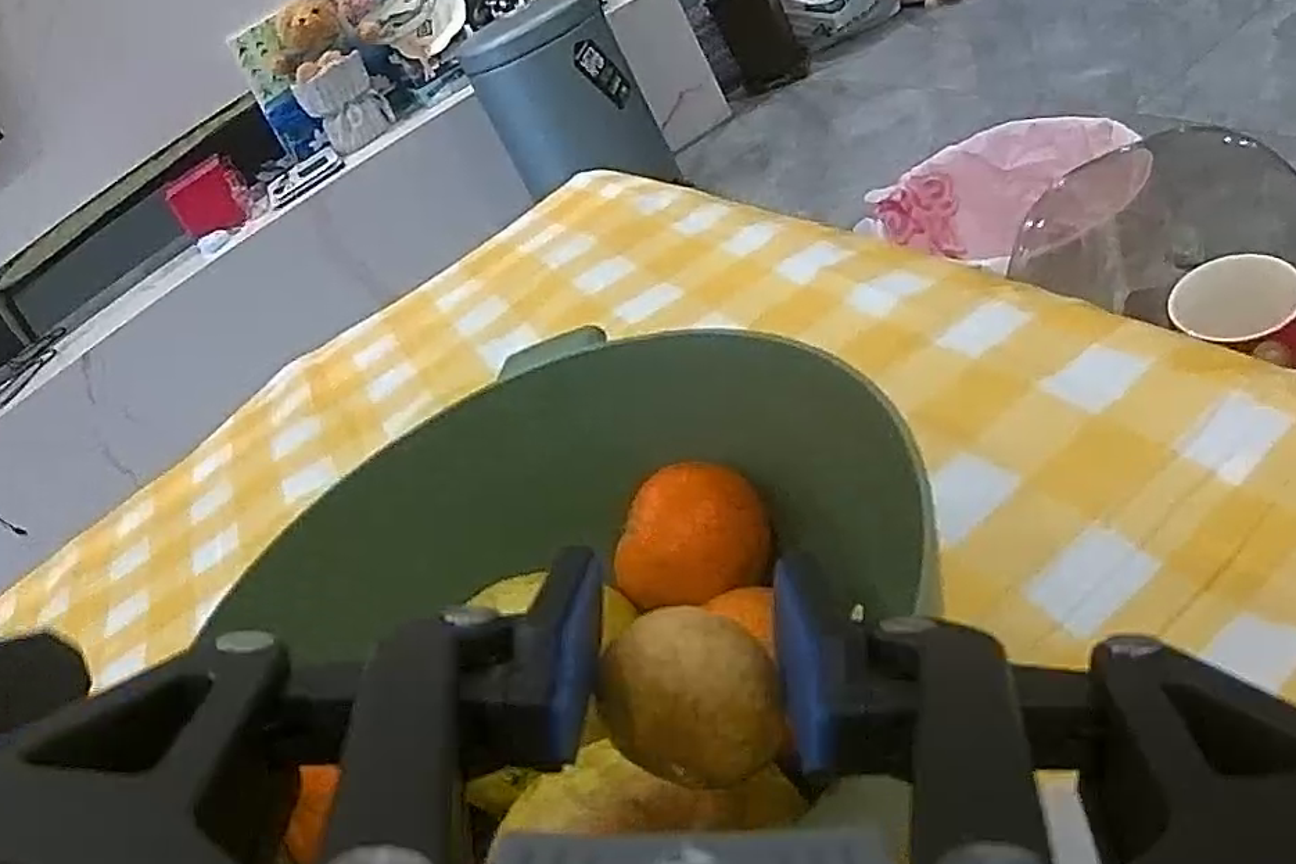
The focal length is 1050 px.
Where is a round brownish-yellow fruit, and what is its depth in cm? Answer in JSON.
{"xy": [684, 687], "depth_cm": 12.1}
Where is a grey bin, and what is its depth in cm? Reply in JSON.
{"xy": [552, 79], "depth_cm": 158.0}
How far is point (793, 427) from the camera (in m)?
0.25
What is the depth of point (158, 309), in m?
1.59
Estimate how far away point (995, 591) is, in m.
0.26
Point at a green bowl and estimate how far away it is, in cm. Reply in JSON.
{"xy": [545, 455], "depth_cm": 29.3}
